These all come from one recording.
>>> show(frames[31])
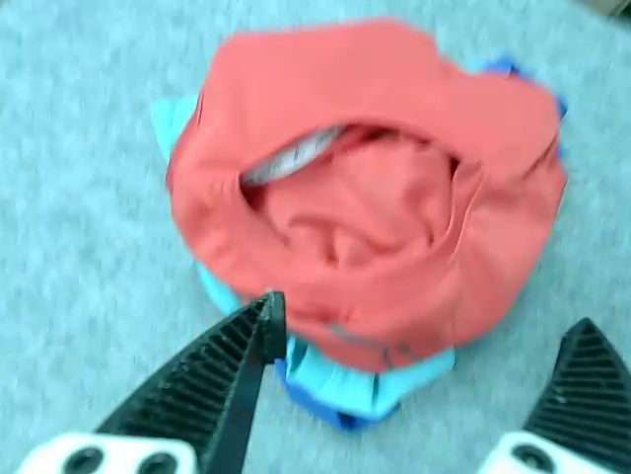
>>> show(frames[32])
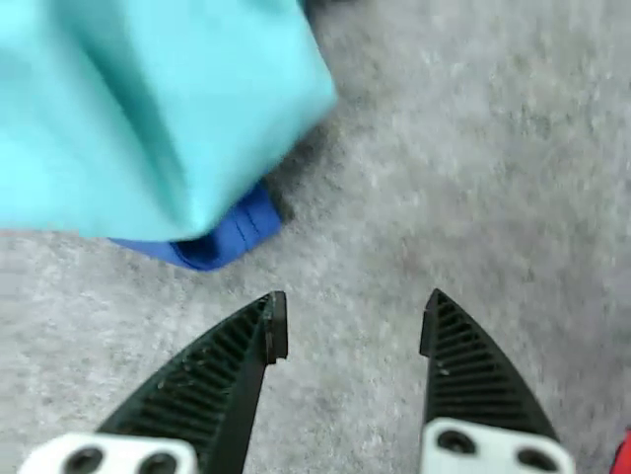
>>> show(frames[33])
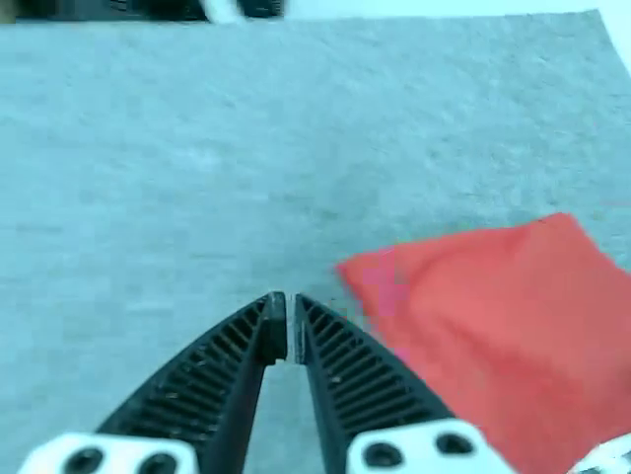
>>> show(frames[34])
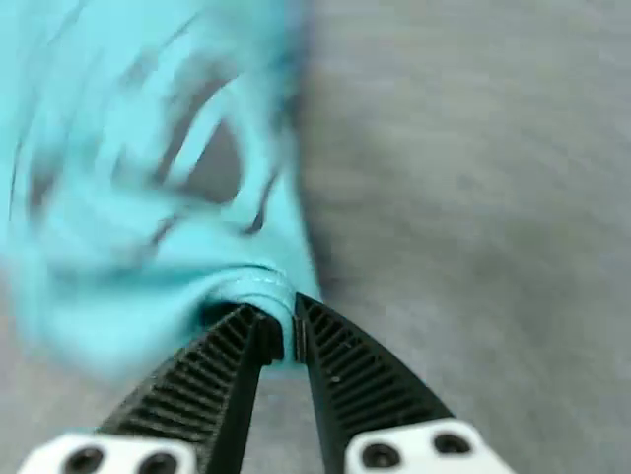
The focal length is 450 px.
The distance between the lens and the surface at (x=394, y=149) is 12 in.
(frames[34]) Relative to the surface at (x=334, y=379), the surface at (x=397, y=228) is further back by 8 in.
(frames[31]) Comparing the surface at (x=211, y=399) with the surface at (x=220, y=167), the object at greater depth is the surface at (x=220, y=167).
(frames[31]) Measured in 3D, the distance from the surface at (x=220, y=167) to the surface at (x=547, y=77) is 10 in.
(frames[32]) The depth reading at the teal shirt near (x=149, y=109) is 5 in.
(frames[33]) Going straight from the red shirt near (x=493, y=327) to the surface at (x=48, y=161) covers 11 in.
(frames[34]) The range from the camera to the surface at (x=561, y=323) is 11 in.
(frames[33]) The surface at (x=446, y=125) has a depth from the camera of 13 in.
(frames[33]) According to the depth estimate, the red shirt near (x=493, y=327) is 10 in from the camera.
